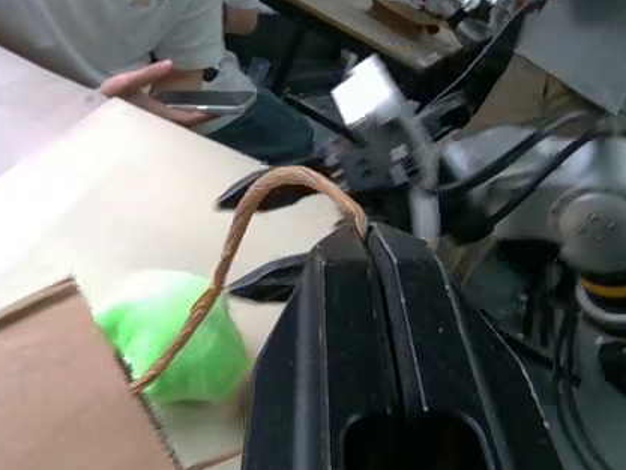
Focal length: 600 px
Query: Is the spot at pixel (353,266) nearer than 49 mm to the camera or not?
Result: No.
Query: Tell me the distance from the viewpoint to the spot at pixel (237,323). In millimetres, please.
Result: About 436 mm.
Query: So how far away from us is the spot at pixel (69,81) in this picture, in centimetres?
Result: About 68.3 cm.
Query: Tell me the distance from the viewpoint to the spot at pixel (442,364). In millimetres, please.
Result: About 64 mm.
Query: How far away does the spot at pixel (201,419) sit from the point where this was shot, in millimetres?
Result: About 351 mm.
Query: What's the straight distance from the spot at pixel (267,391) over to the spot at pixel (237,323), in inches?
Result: About 14.8 in.
